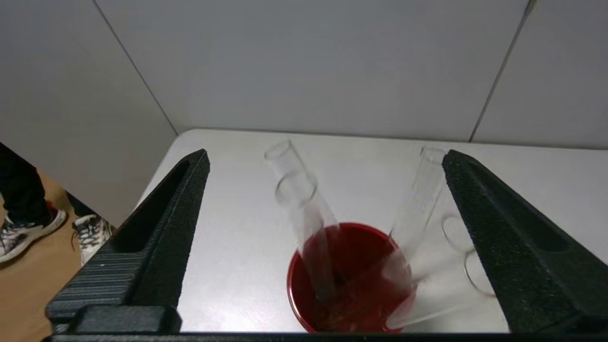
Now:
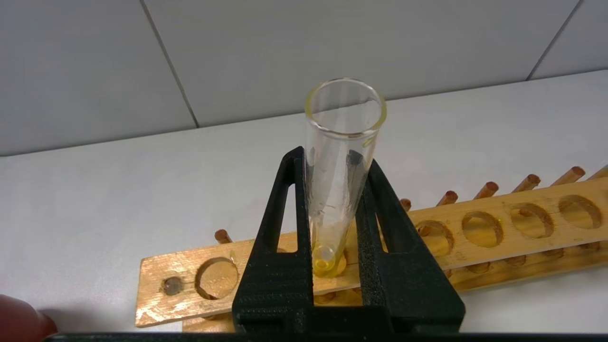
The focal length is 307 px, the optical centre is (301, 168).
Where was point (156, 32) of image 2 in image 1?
[506, 56]
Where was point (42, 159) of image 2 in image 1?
[327, 142]
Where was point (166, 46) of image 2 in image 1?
[506, 69]
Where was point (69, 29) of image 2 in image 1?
[435, 45]
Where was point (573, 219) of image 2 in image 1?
out of view
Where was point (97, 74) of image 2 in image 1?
[423, 83]
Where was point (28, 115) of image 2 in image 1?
[340, 106]
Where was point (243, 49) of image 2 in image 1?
[578, 82]
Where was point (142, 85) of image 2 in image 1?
[453, 98]
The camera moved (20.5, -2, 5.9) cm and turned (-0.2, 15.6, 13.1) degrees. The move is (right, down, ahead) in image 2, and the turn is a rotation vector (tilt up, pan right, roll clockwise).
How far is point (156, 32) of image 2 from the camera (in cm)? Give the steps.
In image 1: (506, 56)
Lens distortion: small
With the camera's turn undone = (506, 56) rotated by (0.2, -15.6, -13.1) degrees = (376, 38)
Shift in x = 376 - 156 = 220 px
Pixels from centre = 376 - 301 = 75 px
Depth = (focal length * move right - pixels from centre * move ahead) / shift = (307 * 20.5 - 75 * 5.9) / 220 = (6293.5 - 442.5) / 220 = 5851 / 220 = 26.6 cm
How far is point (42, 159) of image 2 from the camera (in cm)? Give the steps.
In image 1: (327, 142)
Lens distortion: small
With the camera's turn undone = (327, 142) rotated by (0.2, -15.6, -13.1) degrees = (237, 145)
Shift in x = 237 - 42 = 195 px
Pixels from centre = 237 - 301 = -64 px
Depth = (focal length * move right - pixels from centre * move ahead) / shift = (307 * 20.5 - (-64) * 5.9) / 195 = (6293.5 - (-377.6)) / 195 = 6671.1 / 195 = 34.2 cm
